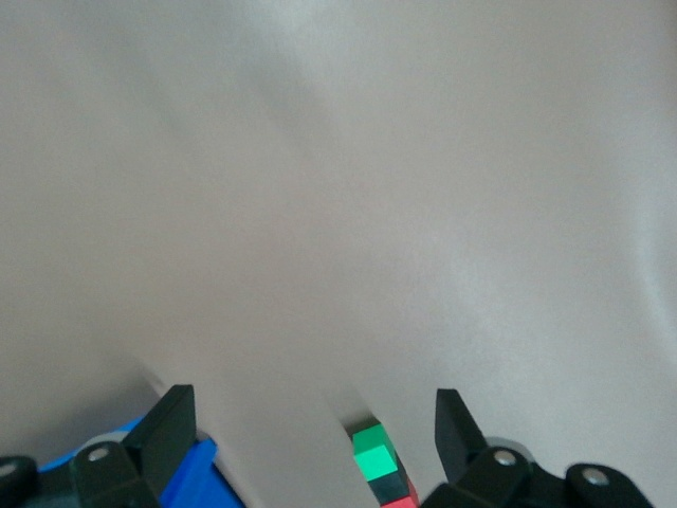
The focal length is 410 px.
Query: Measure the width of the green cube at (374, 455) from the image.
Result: 42 millimeters
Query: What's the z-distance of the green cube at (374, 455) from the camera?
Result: 411 millimeters
